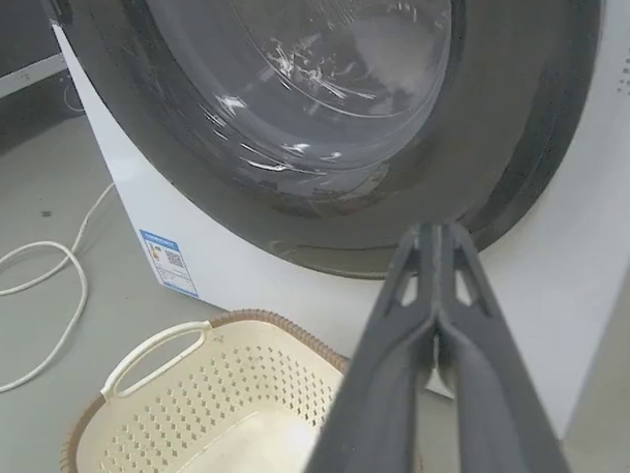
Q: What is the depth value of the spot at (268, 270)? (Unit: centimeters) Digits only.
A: 64.2
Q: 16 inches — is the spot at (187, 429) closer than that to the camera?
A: no
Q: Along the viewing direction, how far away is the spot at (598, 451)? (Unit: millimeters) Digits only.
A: 553
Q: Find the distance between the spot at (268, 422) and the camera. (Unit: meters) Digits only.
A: 0.649
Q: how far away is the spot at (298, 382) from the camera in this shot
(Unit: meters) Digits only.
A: 0.609
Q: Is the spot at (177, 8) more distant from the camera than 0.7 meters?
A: no
